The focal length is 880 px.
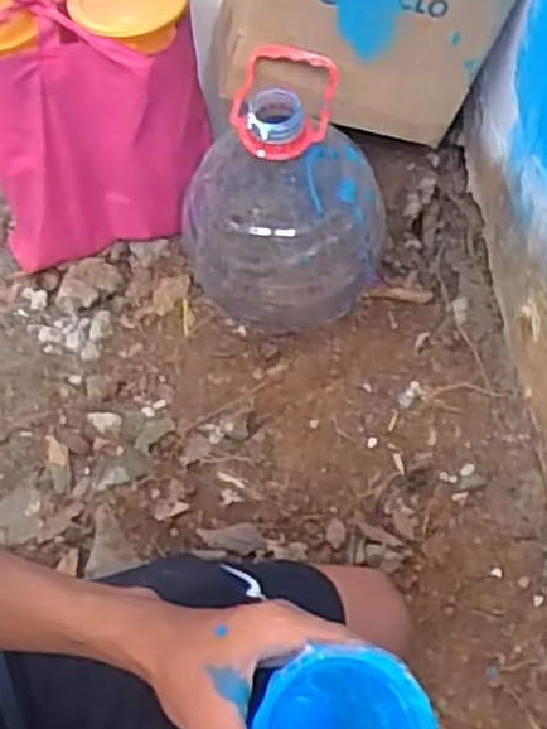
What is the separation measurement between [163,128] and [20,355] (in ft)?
1.138

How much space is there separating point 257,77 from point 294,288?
23.9cm

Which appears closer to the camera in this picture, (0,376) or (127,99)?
(127,99)

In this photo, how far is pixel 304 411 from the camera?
40.19 inches

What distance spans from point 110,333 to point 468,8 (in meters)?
0.580

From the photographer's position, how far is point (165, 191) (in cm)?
110.3

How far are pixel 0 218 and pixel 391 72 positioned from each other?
0.595 meters

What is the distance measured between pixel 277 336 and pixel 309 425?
144mm

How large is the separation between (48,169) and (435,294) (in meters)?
0.511

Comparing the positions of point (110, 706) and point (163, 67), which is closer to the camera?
point (110, 706)

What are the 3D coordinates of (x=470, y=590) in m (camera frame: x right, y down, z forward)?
(0.193, 0.220, 0.879)

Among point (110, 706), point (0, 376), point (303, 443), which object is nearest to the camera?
point (110, 706)

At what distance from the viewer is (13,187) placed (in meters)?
1.074

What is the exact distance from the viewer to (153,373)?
1.100 m

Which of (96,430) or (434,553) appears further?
(96,430)

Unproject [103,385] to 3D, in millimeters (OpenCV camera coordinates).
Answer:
(-210, 25, 1094)

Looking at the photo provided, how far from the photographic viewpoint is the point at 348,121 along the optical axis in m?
1.023

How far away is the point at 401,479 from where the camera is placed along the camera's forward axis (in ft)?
3.122

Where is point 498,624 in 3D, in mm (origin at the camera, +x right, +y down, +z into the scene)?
(214, 246, 858)

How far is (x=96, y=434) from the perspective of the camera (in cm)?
106.4

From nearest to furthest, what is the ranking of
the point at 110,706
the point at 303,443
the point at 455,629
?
the point at 110,706
the point at 455,629
the point at 303,443

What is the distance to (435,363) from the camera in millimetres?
1022

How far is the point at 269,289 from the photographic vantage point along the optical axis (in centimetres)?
100.9
